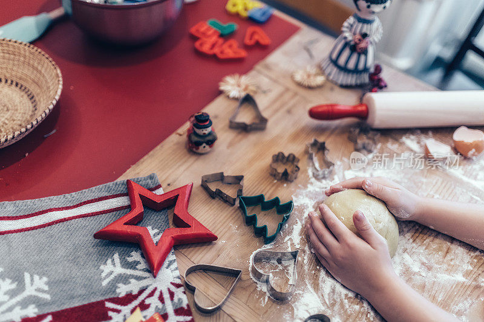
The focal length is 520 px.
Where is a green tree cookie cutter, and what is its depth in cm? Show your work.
Location: (264, 208)
Opposite edges: (238, 203), (285, 221)
Span in the image = √((285 - 238)² + (221 - 203)²) = 50 px
Physical span ≈ 6.7 cm
Distance from the camera = focal length · physical span / span in the image = 520 · 6.7 / 50 = 69.7 cm
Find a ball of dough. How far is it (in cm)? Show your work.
Location: (369, 210)
Opposite edges: (333, 193), (397, 234)
Span in the image = √((397 - 333)² + (234 - 193)²) = 76 px
Physical span ≈ 9.7 cm
Distance from the camera = focal length · physical span / span in the image = 520 · 9.7 / 76 = 66.4 cm
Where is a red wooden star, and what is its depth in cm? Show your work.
Location: (168, 235)
Opposite edges: (94, 234), (214, 234)
Span in the image = 214 - 94 = 120 px
Physical span ≈ 14.9 cm
Distance from the camera = focal length · physical span / span in the image = 520 · 14.9 / 120 = 64.6 cm
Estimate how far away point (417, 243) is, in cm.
69.2
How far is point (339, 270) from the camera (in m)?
0.640
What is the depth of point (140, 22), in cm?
78.4
